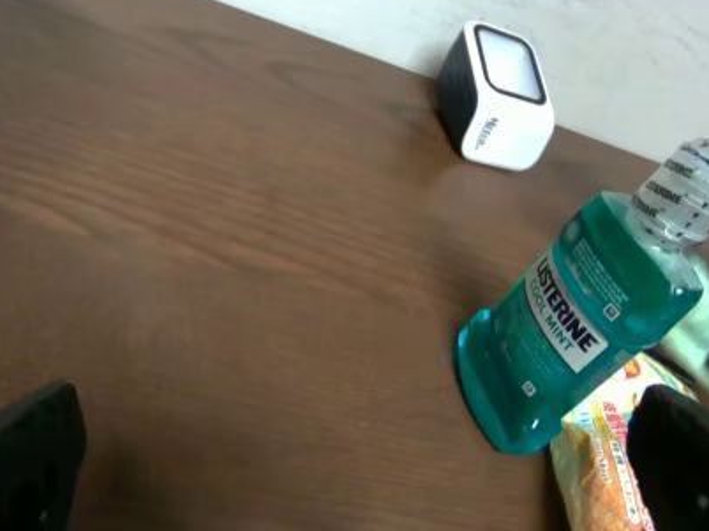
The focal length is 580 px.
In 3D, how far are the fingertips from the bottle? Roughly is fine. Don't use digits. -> Seven inches
